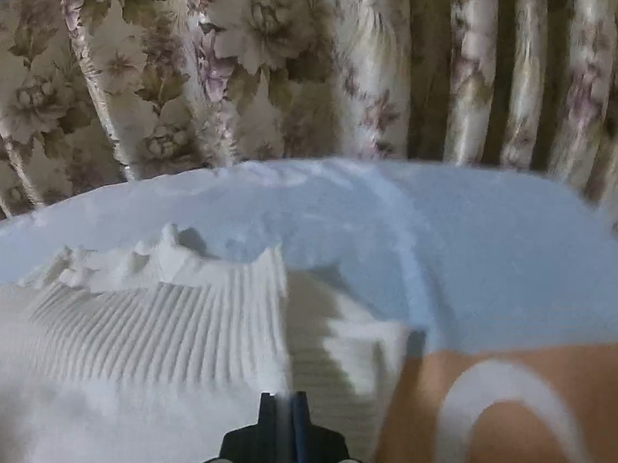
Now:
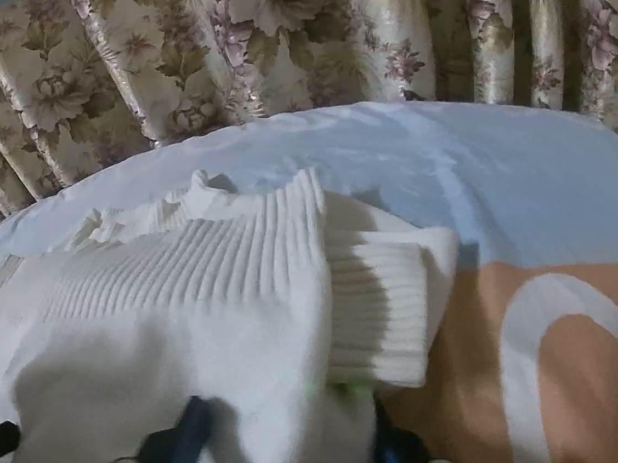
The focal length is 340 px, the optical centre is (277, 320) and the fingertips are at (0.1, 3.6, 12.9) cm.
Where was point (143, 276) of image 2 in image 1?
[116, 342]
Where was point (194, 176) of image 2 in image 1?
[166, 230]
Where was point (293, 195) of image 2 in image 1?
[258, 276]
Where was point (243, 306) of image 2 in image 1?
[214, 393]
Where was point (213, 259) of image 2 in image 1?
[184, 335]
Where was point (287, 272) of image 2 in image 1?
[253, 360]
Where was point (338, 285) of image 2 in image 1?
[299, 376]
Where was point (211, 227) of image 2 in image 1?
[181, 294]
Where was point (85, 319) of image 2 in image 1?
[64, 378]
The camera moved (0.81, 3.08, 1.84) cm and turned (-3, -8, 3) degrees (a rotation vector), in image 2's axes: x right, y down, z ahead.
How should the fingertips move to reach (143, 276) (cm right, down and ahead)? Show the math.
Match in image 1: (116, 342)
Lens distortion: too large to triangulate
Depth by eye: about 16.3 cm
Right of the camera: about -6.9 cm
Down from the camera: about -2.2 cm
Offset = (right, down, depth) - fingertips = (-6.9, -2.2, 16.3) - (0.1, 3.6, 12.9) = (-7.0, -5.8, 3.4) cm
Between the fingers? no
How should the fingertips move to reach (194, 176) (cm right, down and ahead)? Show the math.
Match in image 1: (166, 230)
Lens distortion: too large to triangulate
Depth by eye: about 24.2 cm
Right of the camera: about -6.4 cm
Down from the camera: about -11.2 cm
Offset = (right, down, depth) - fingertips = (-6.4, -11.2, 24.2) - (0.1, 3.6, 12.9) = (-6.5, -14.8, 11.3) cm
Between the fingers? no
